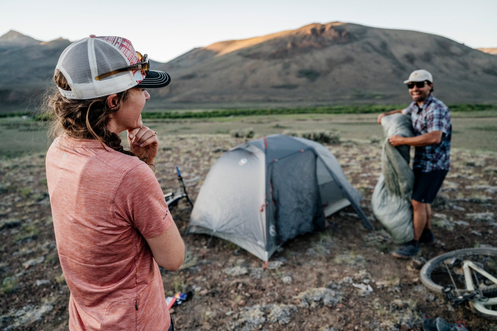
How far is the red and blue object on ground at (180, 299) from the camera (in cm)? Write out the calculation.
Endpoints: (166, 303), (192, 292)
Actual size ≈ 35.8 cm
Size in the image = √((192 - 166)² + (303 - 292)²) = 28 px
Focal length ≈ 280 px
Distance from the camera = focal length × actual size / size in the image = 280 × 35.8 / 28 = 358.0 cm
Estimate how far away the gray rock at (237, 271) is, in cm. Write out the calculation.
Endpoints: (223, 272), (247, 268)
Actual size ≈ 35.5 cm
Size in the image = √((247 - 223)² + (272 - 268)²) = 24 px
Distance from the camera = focal length × actual size / size in the image = 280 × 35.5 / 24 = 414.2 cm
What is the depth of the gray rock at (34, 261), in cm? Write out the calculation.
Endpoints: (23, 266), (44, 257)
Actual size ≈ 36.9 cm
Size in the image = √((44 - 23)² + (266 - 257)²) = 23 px
Distance from the camera = focal length × actual size / size in the image = 280 × 36.9 / 23 = 449.2 cm
